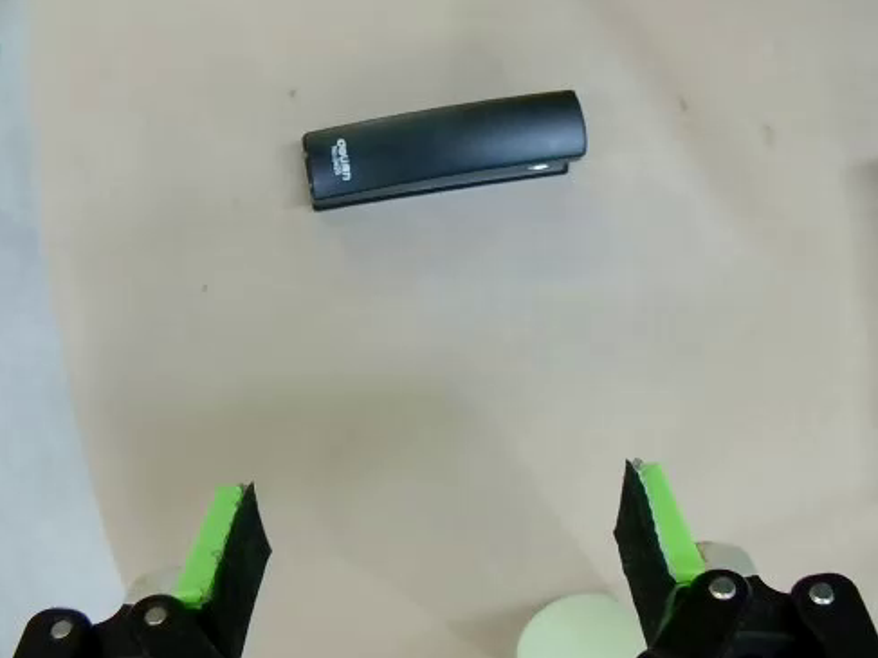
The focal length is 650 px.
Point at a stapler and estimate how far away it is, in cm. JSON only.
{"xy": [440, 148], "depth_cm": 24.9}
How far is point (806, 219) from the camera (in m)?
0.314
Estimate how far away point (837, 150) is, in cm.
31.4
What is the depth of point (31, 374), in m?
1.072
